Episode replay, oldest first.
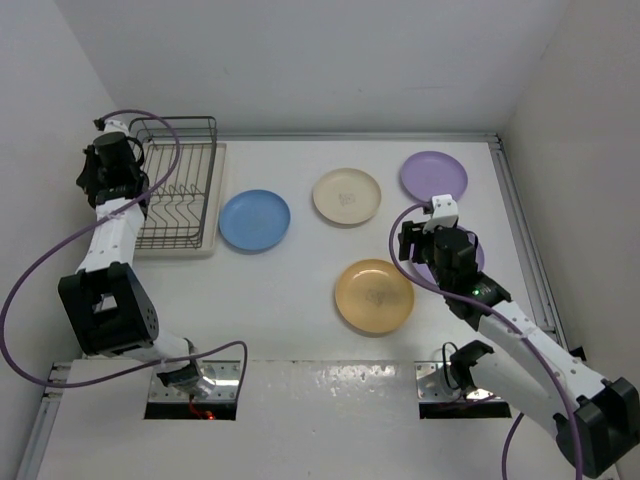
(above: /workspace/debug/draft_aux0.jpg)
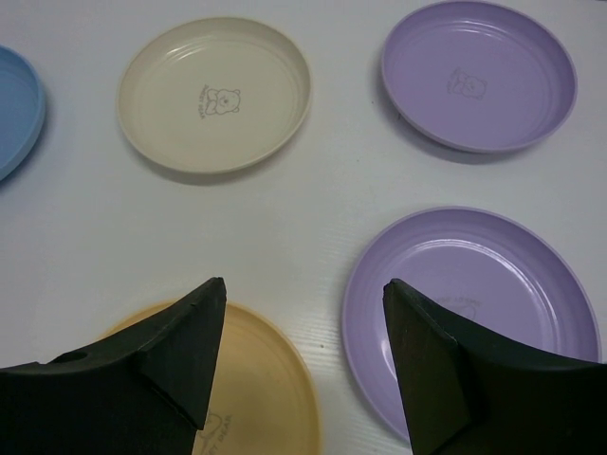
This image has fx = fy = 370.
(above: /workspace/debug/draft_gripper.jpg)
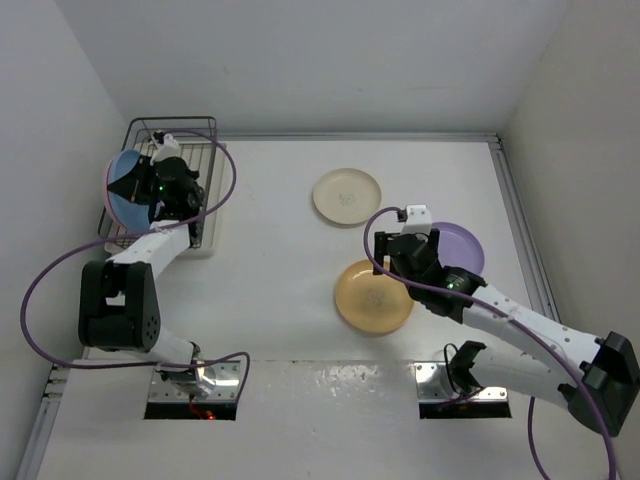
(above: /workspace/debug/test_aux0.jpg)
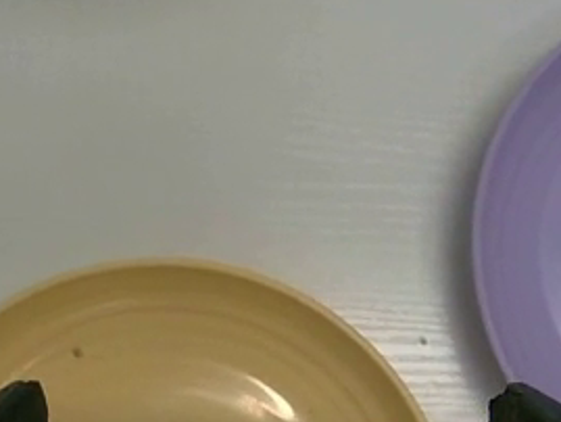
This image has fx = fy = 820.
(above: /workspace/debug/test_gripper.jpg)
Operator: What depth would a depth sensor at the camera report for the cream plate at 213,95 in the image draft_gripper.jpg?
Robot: The camera is separated from the cream plate at 213,95 in the image draft_gripper.jpg by 15.6 inches.
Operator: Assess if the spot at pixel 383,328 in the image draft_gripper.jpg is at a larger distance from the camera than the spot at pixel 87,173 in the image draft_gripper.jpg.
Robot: no
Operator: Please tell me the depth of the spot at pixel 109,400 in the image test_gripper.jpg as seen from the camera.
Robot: The photo places the spot at pixel 109,400 in the image test_gripper.jpg at a depth of 11.2 inches.
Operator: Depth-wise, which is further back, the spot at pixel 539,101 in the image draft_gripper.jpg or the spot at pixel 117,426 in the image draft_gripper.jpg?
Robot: From the camera's viewpoint, the farther of the spot at pixel 539,101 in the image draft_gripper.jpg and the spot at pixel 117,426 in the image draft_gripper.jpg is the spot at pixel 539,101 in the image draft_gripper.jpg.
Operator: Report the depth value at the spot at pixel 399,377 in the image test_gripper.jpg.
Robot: Seen from the camera, the spot at pixel 399,377 in the image test_gripper.jpg lies at a depth of 10.6 inches.
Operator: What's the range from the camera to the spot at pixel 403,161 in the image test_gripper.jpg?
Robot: The camera's distance to the spot at pixel 403,161 in the image test_gripper.jpg comes out to 12.2 inches.
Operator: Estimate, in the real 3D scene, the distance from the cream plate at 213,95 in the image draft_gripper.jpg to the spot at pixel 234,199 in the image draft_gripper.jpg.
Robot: distance from the cream plate at 213,95 in the image draft_gripper.jpg to the spot at pixel 234,199 in the image draft_gripper.jpg is roughly 5.0 inches
